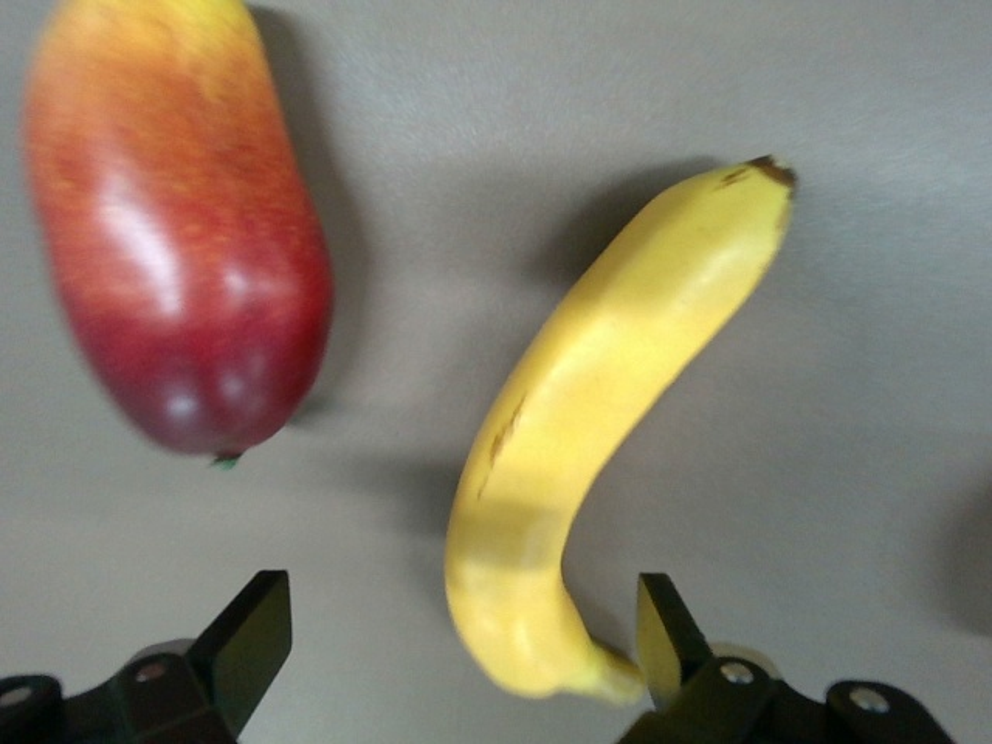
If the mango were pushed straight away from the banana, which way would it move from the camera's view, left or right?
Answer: left
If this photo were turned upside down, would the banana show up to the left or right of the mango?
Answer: left
